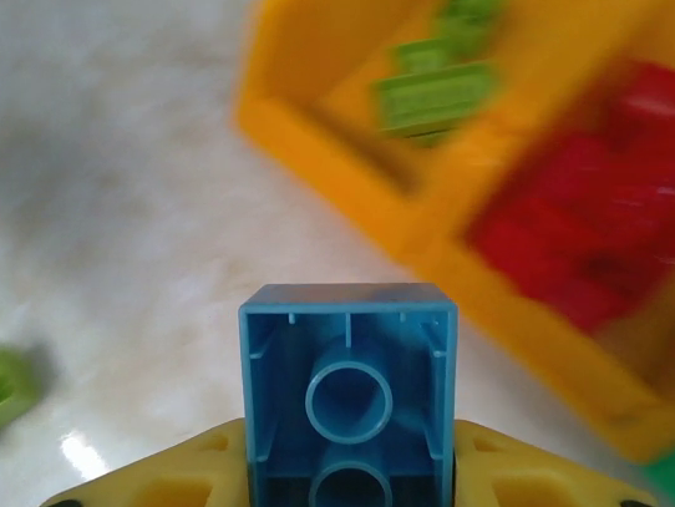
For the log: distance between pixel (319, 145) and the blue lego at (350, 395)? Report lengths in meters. 0.161
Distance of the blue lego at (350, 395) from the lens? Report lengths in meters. 0.088
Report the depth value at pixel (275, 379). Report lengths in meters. 0.088
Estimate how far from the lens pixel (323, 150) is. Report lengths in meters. 0.229
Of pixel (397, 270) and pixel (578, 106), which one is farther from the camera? pixel (397, 270)
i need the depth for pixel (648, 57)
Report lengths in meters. 0.239
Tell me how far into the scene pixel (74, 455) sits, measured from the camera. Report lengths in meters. 0.239
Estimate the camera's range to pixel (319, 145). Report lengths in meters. 0.229
